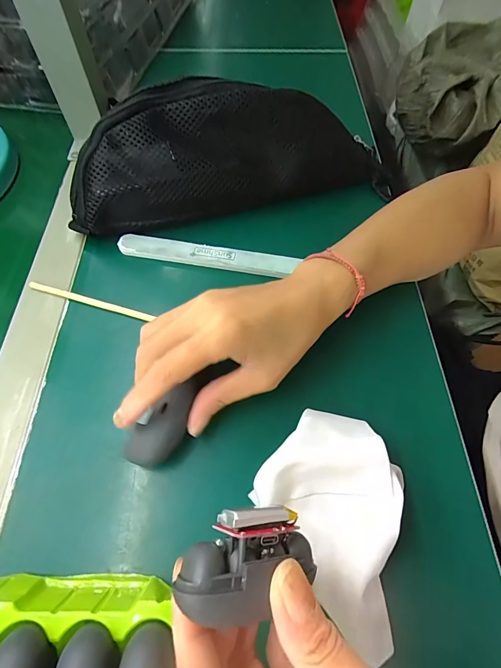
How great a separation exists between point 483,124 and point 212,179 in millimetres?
938

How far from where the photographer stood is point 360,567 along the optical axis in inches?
7.25

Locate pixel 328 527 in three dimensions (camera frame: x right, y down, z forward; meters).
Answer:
(0.045, 0.112, 0.199)

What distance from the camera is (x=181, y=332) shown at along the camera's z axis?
0.205m

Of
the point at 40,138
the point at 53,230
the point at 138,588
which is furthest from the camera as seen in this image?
the point at 40,138

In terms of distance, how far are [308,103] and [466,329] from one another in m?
0.847

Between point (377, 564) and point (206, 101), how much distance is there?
34.7cm

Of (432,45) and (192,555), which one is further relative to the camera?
(432,45)

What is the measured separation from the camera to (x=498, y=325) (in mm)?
902

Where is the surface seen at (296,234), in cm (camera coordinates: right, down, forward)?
(4.5, -9.9, 34.0)

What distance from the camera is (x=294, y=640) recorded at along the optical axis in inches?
4.91

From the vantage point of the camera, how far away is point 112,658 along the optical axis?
159 millimetres

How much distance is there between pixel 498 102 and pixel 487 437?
91.1cm

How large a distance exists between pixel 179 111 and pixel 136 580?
0.337 m

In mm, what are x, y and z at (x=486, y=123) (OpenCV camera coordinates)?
(598, -534, 872)

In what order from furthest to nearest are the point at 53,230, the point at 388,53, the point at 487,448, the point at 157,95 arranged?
the point at 388,53
the point at 487,448
the point at 53,230
the point at 157,95

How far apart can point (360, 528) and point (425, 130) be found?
1111mm

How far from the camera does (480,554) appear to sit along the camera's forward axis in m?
0.206

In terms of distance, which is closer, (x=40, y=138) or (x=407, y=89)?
(x=40, y=138)

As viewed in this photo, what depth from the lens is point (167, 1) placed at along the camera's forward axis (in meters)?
0.498

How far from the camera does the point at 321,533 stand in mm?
198

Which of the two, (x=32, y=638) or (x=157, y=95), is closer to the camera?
(x=32, y=638)

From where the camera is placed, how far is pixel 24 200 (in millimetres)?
519
